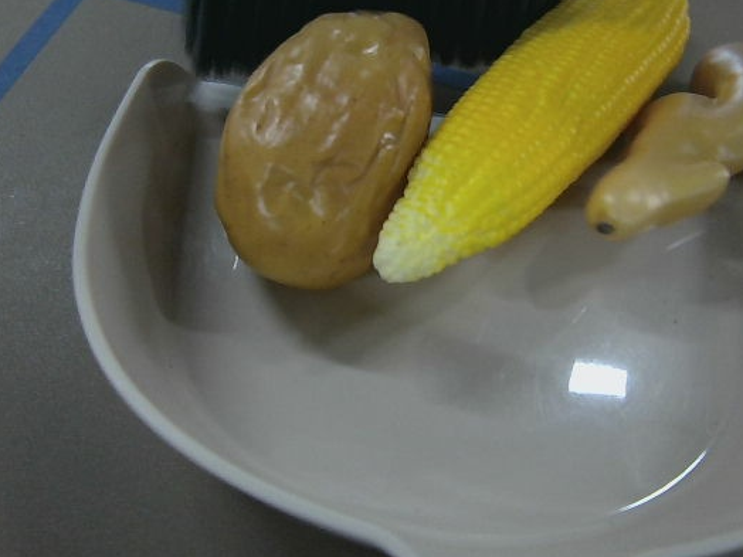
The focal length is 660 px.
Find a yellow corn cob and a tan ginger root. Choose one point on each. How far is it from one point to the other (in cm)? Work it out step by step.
Yellow corn cob: pixel (569, 85), depth ≈ 21.3 cm
Tan ginger root: pixel (701, 136), depth ≈ 22.5 cm
Difference in the image plane ≈ 5.0 cm
Depth difference = 22.5 - 21.3 = 1.2 cm
Total distance = sqrt(difference in the image plane^2 + depth difference^2) = sqrt(5.0^2 + 1.2^2) = 5.1 cm
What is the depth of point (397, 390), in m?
0.201
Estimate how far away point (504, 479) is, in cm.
19.0
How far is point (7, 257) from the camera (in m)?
0.208
